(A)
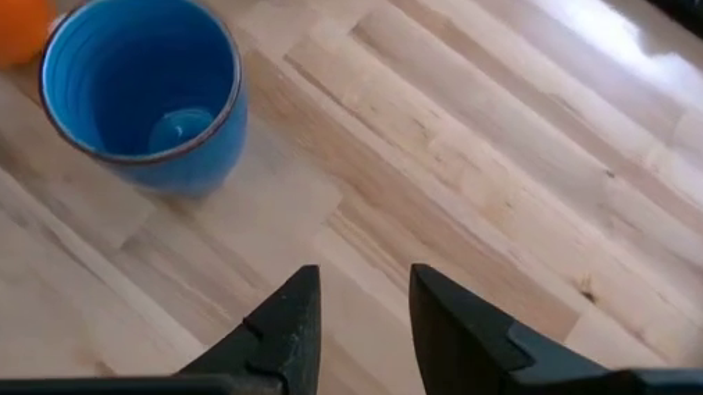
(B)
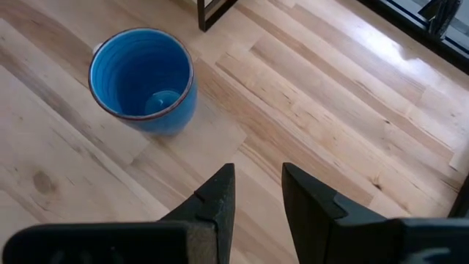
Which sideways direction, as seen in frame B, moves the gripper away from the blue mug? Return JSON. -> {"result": "right"}
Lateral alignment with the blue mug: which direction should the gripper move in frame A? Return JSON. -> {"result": "left"}
